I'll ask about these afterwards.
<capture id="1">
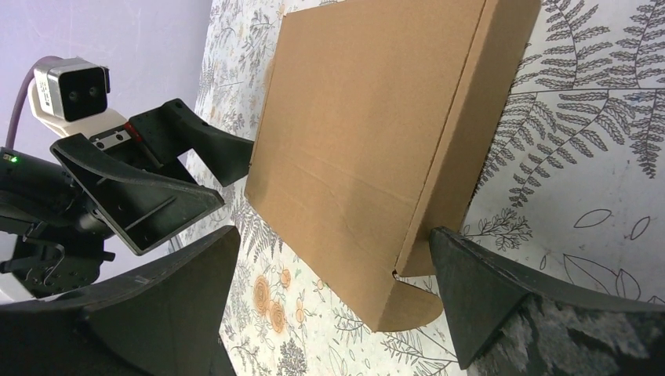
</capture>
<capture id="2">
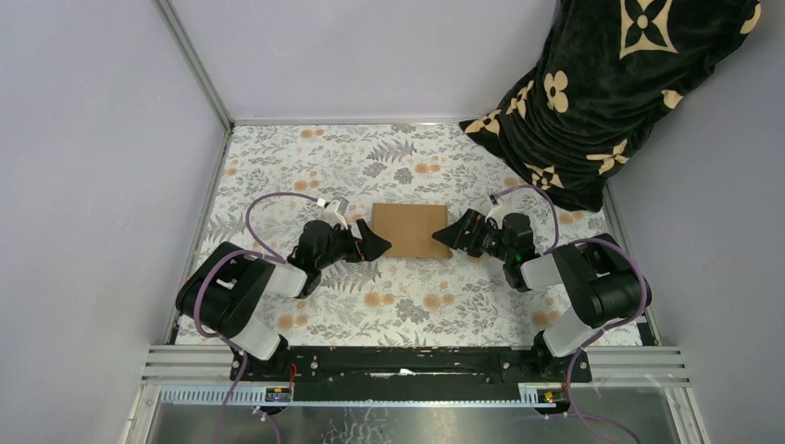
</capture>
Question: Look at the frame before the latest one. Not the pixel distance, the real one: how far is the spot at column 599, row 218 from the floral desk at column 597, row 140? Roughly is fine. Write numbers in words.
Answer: One inch.

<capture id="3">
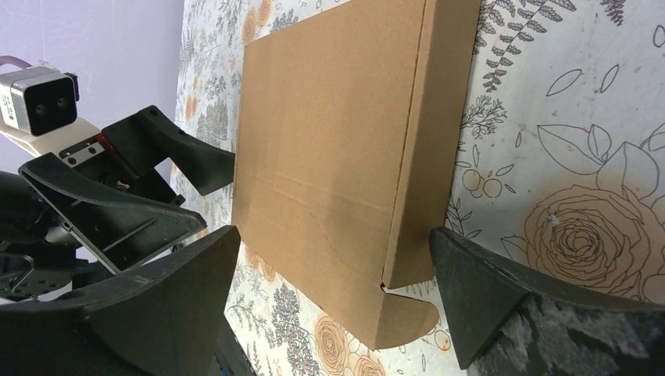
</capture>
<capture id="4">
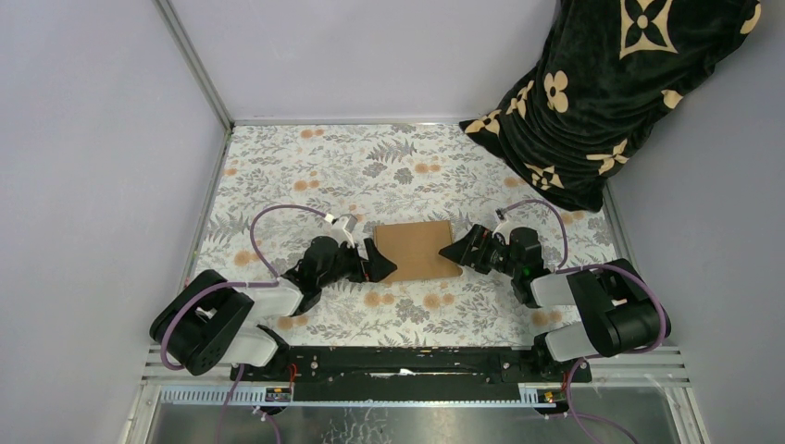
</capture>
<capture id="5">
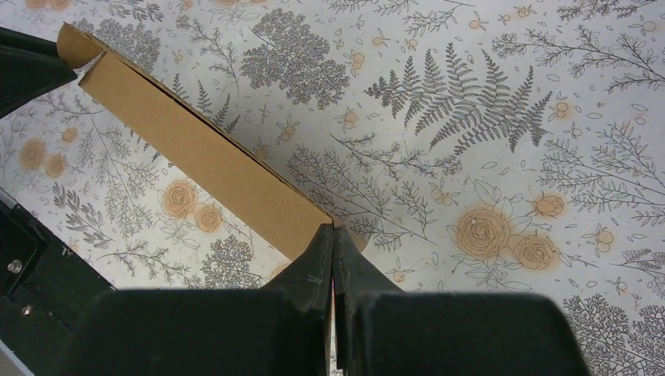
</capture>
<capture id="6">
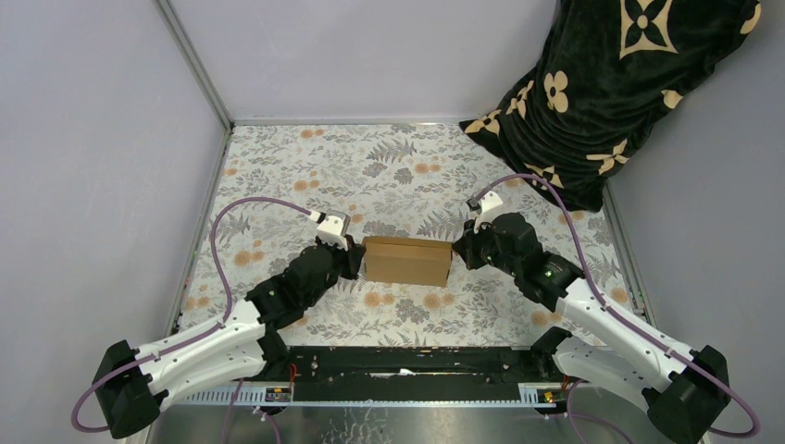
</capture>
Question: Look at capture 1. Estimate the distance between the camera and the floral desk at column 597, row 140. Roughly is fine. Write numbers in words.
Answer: Five inches.

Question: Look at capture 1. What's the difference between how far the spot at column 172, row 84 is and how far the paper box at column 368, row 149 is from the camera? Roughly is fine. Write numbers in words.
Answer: Twenty inches.

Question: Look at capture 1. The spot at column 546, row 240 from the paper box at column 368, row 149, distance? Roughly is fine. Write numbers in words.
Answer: Four inches.

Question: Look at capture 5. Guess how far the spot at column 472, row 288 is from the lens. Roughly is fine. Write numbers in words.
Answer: Eleven inches.

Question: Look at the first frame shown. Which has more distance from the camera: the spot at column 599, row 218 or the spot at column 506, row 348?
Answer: The spot at column 599, row 218.

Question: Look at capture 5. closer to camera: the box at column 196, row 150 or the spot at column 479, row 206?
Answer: The box at column 196, row 150.

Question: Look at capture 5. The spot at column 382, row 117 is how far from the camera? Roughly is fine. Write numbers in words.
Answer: Twelve inches.

